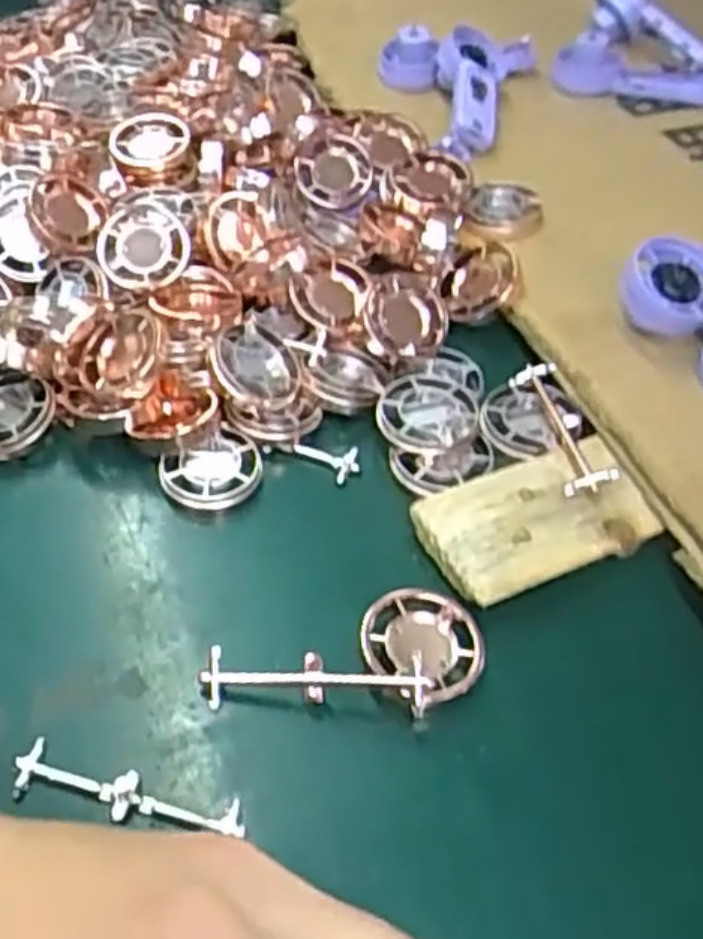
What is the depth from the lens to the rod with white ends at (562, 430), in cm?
36.0
